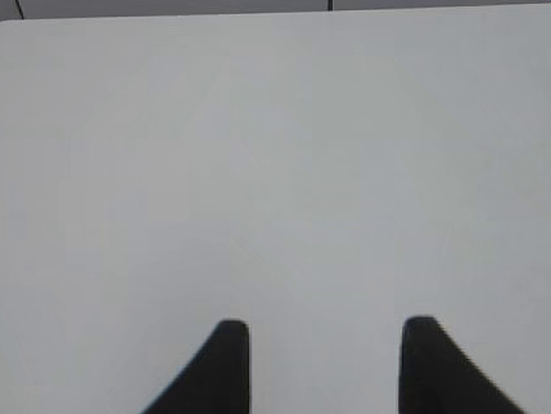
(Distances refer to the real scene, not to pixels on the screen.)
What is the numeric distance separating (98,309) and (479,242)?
292mm

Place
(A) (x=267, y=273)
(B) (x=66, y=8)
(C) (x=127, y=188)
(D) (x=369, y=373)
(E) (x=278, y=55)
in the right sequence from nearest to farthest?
1. (D) (x=369, y=373)
2. (A) (x=267, y=273)
3. (C) (x=127, y=188)
4. (E) (x=278, y=55)
5. (B) (x=66, y=8)

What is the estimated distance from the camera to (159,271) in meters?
0.488

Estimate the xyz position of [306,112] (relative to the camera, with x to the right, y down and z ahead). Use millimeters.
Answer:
(30, -93, 617)

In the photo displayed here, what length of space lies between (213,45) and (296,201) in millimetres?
263

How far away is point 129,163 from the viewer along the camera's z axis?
0.575 meters

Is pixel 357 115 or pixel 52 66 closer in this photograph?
pixel 357 115

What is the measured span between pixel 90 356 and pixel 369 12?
1.682 ft

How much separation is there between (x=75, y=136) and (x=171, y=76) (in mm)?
123

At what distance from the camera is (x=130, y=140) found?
59.8cm

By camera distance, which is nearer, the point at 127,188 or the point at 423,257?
the point at 423,257

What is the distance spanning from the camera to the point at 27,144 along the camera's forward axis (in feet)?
1.969

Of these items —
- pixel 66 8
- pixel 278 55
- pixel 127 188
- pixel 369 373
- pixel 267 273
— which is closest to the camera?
pixel 369 373

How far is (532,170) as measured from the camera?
0.548 metres

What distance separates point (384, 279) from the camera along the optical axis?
472 mm

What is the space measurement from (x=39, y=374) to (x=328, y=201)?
25.0 cm

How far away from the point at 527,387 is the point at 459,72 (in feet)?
1.177

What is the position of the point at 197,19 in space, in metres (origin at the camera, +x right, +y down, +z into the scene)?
(-0.093, -0.222, 0.750)

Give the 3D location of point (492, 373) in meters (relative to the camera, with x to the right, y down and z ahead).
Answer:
(0.143, 0.109, 0.415)

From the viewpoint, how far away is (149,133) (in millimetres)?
605

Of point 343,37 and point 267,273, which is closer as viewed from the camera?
point 267,273

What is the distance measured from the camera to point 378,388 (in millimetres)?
412

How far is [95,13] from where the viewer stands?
84.7 centimetres
